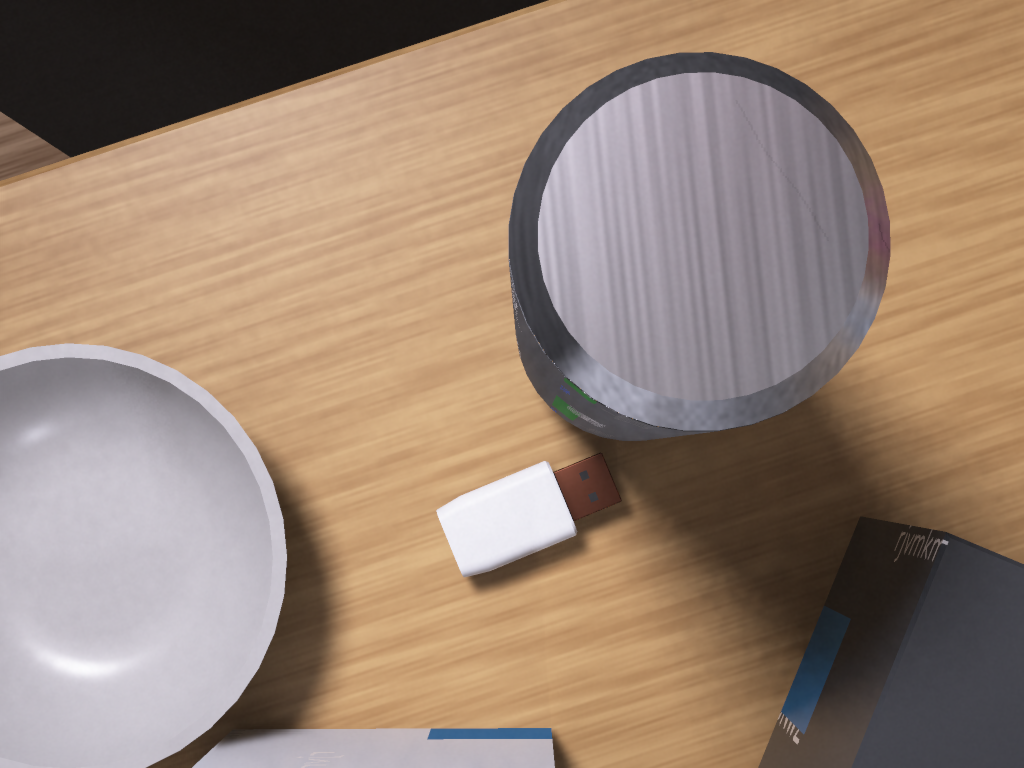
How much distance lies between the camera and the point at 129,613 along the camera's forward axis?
1.036 feet

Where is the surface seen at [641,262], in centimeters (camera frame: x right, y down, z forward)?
(1.8, -1.6, 18.8)

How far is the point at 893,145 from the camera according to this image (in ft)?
1.061

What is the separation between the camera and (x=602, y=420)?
0.230 meters

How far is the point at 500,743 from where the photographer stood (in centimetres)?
30.0

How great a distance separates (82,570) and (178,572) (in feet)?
0.072

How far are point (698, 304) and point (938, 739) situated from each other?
11.1 cm

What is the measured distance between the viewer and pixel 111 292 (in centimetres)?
32.4

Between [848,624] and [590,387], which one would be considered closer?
[590,387]

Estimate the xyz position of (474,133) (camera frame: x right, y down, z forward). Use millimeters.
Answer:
(-9, -59, 325)

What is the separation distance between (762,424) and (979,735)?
0.304 feet

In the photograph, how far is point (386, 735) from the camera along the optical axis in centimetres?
30.9

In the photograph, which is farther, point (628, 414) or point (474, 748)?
point (474, 748)

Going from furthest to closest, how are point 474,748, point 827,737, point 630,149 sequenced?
point 474,748
point 827,737
point 630,149

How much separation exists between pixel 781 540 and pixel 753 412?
0.137 m

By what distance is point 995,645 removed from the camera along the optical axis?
9.88 inches

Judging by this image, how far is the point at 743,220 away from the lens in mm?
188
